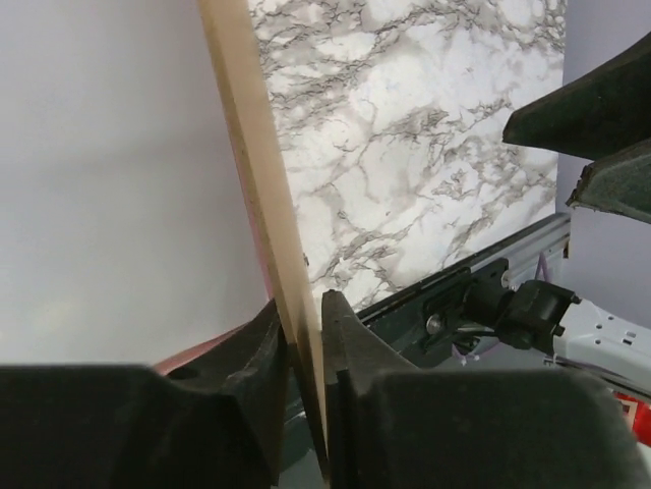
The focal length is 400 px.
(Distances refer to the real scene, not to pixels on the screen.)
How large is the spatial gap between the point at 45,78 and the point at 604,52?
73.0cm

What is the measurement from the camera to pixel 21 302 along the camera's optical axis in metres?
0.282

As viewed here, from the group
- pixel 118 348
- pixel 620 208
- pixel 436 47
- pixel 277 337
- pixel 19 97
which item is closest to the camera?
pixel 277 337

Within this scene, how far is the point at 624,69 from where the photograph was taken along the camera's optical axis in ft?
0.618

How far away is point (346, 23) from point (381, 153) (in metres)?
0.136

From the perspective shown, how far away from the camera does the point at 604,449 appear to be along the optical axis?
0.101 feet

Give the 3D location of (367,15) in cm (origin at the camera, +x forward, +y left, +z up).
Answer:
(40.4, -4.0, 23.8)

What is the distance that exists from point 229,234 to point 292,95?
14.3cm

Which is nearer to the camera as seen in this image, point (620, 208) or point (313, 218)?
point (620, 208)

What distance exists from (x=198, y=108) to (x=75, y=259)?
0.498ft

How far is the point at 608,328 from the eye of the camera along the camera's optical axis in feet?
1.464

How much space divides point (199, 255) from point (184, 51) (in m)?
0.166

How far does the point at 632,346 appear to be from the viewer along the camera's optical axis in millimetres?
424

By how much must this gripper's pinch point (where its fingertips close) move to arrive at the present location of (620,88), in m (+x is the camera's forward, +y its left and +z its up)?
(0.044, -0.150, 0.098)

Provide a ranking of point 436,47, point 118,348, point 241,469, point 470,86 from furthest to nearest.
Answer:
1. point 470,86
2. point 436,47
3. point 118,348
4. point 241,469

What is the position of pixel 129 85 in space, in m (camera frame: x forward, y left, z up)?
(0.294, 0.148, 0.122)

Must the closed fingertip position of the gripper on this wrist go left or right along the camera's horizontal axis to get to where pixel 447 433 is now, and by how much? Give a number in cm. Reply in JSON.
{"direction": "right", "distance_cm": 1.6}

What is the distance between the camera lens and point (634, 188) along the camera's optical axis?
0.137 m

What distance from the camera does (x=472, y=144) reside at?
54.6cm

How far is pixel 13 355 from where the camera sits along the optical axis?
28.6cm

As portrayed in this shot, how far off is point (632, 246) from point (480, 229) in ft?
1.022

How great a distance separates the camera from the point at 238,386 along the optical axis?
6.1 cm

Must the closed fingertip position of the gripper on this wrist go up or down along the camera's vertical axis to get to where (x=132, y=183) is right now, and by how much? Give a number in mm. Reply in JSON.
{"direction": "up", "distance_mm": 70}

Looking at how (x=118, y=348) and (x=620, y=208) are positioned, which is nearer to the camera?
(x=620, y=208)

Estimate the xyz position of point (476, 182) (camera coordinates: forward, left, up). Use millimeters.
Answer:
(569, -213, 95)

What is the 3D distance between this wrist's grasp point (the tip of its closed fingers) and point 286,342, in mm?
44

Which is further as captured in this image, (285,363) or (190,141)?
(190,141)
